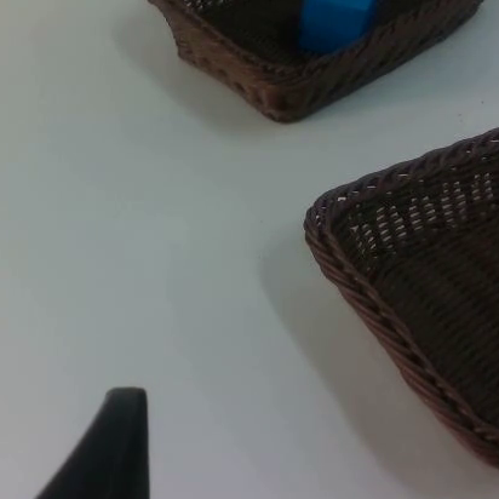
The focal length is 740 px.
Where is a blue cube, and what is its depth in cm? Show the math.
Location: (339, 5)
Edges: (303, 1), (372, 19)
Span in the image = sqrt((372 - 303)^2 + (19 - 1)^2) = 71 px
Actual span ≈ 5.5 cm
Distance = focal length * actual span / span in the image = 740 * 5.5 / 71 = 57.3 cm
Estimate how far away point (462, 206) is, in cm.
49.0
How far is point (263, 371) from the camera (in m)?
0.444
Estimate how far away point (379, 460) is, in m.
0.407
